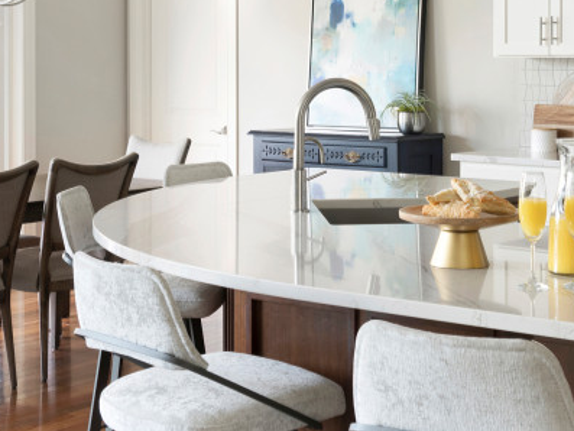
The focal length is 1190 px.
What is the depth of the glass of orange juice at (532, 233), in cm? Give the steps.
Endpoints: (532, 172), (532, 291)
Real size: about 25.2 cm
Apparent size = 291 - 172 = 119 px
Distance from the camera = focal length * real size / apparent size = 1190 * 25.2 / 119 = 252.0 cm
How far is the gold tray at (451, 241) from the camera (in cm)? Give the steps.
Endpoints: (399, 209), (516, 220)
Real size: about 24.6 cm
Apparent size = sqrt((516 - 399)^2 + (220 - 209)^2) = 118 px
Distance from the camera = focal length * real size / apparent size = 1190 * 24.6 / 118 = 248.1 cm
